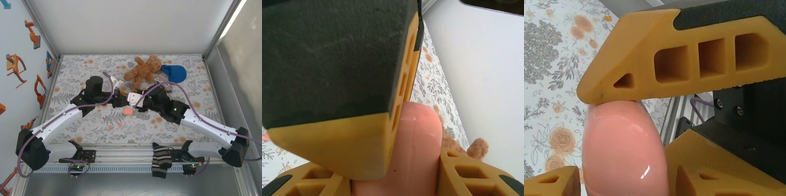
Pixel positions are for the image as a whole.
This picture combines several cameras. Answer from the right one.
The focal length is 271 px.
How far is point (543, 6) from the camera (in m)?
0.53
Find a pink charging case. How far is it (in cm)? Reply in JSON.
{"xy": [625, 169], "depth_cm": 6.2}
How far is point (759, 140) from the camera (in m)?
0.12
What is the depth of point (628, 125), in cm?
6.7
